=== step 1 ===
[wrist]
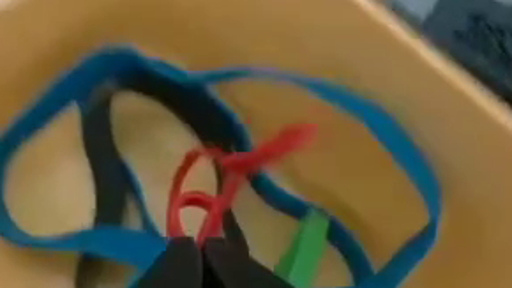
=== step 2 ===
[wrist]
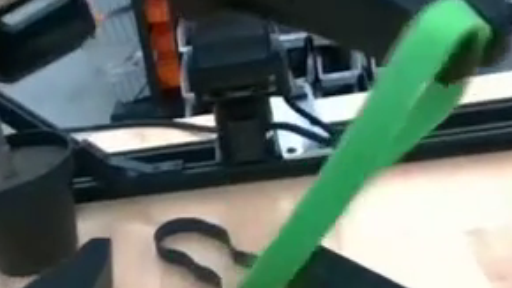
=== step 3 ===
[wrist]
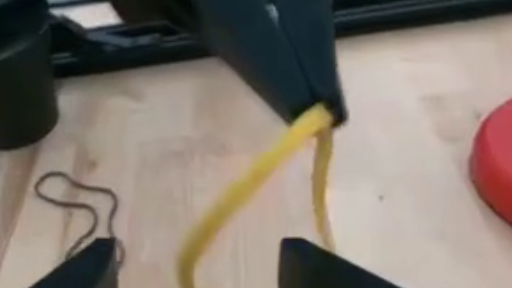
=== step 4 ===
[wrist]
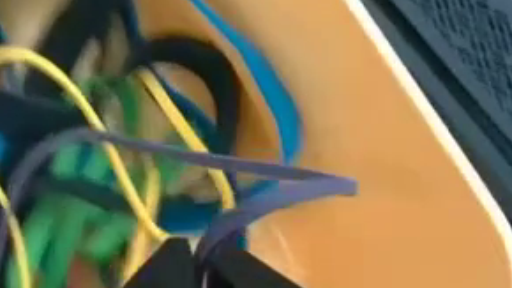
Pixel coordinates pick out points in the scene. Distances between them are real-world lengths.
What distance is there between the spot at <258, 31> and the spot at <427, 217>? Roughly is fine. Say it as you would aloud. six centimetres
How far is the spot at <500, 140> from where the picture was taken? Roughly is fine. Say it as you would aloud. twenty-two centimetres
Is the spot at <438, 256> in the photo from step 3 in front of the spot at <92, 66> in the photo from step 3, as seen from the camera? yes
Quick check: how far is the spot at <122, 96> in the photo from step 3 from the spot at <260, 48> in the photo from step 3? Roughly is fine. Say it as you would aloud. forty-six centimetres
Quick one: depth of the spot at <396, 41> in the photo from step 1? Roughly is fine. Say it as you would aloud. fifteen centimetres
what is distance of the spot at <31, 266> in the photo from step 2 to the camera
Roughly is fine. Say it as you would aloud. forty-seven centimetres
